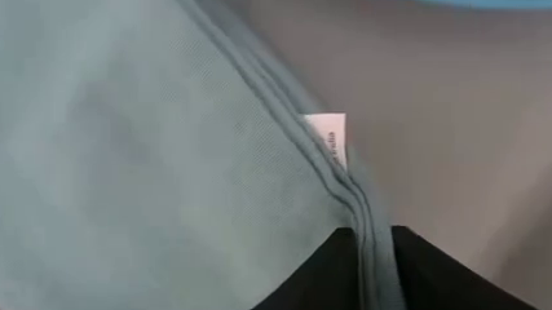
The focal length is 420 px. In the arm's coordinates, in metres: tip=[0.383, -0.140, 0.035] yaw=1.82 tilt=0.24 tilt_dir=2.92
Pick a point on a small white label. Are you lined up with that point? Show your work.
Small white label: pixel (330, 141)
Where the gripper would land: (376, 246)
Error right in the image ≈ -0.009 m
Error up in the image ≈ 0.025 m
Image right, in the arm's axes = (cos(yaw), sin(yaw)) = (cos(1.82), sin(1.82)) = (-0.247, 0.969)
Image up, in the arm's axes = (-sin(yaw), cos(yaw)) = (-0.969, -0.247)
Move = error right × image right + error up × image up = -0.009 × (-0.247, 0.969) + 0.025 × (-0.969, -0.247) = (-0.022, -0.015) m
Target = tip + move = (0.383, -0.140) + (-0.022, -0.015) = (0.361, -0.155) m
Length of the move = √((-0.022)² + (-0.015)²) = 0.027 m
Lined up (within 0.02 m)? 0.027 ≥ 0.02, so no
